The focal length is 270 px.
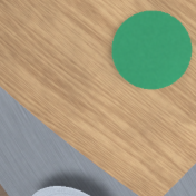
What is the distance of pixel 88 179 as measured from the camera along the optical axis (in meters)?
0.372

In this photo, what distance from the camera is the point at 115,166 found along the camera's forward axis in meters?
0.357

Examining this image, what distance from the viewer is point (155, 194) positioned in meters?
0.352

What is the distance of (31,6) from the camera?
341 millimetres

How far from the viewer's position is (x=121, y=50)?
1.053 ft

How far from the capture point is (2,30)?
0.357 metres
